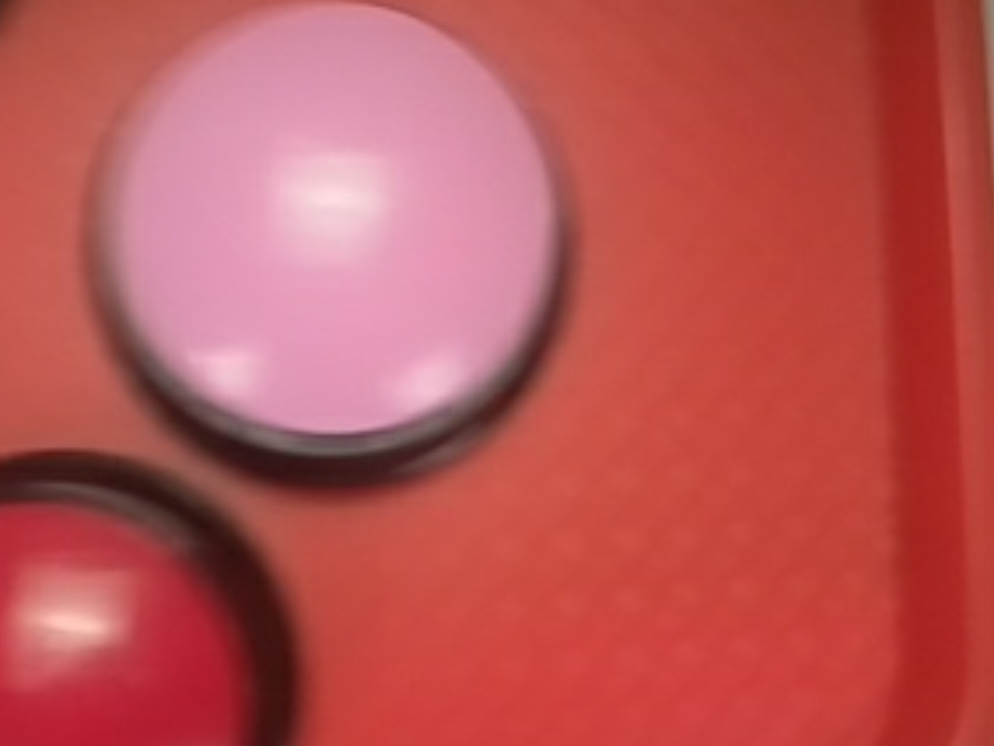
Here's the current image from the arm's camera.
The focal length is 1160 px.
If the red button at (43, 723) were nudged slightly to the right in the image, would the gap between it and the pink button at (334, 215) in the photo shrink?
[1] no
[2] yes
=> [2] yes
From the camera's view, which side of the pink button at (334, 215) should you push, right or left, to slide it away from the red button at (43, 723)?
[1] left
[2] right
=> [1] left
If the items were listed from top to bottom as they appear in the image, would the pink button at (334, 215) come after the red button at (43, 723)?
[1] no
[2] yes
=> [1] no
